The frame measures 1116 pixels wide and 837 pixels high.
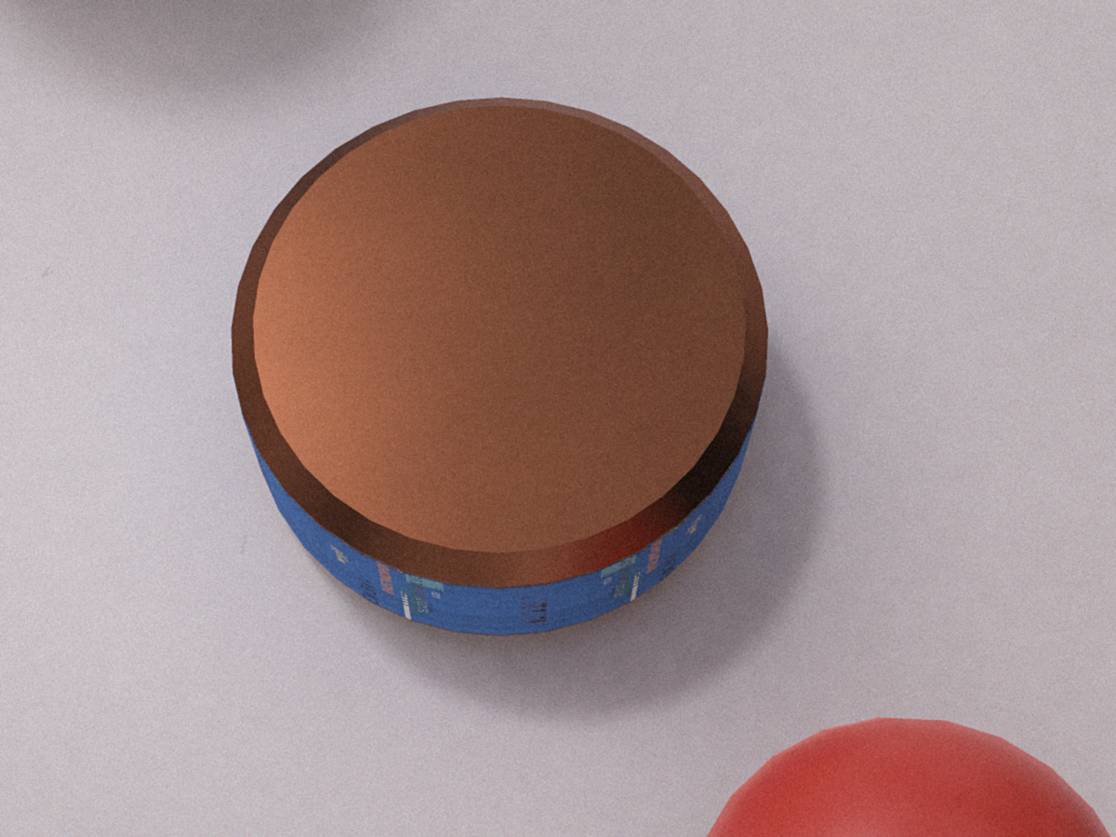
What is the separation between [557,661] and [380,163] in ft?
0.28

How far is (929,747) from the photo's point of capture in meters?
0.27

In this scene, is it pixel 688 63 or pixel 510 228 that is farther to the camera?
pixel 688 63

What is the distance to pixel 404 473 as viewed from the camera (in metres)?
0.30

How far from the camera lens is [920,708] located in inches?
12.61

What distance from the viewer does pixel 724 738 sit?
318 mm

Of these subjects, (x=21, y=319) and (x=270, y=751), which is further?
(x=21, y=319)

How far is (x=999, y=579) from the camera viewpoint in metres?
0.33

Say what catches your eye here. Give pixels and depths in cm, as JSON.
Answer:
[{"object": "can", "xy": [499, 364], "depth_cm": 30.4}]

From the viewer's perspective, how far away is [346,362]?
304 millimetres

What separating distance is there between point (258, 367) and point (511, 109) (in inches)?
2.38

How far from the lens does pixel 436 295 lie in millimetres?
308

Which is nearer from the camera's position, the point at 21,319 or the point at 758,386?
the point at 758,386

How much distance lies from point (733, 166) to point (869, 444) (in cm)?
5.8

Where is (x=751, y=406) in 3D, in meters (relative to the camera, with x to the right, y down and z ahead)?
(0.030, -0.002, 0.305)

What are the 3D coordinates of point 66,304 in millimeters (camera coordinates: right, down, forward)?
(-86, -20, 345)

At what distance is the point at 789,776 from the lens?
269mm

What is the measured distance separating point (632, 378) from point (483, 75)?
0.09 meters
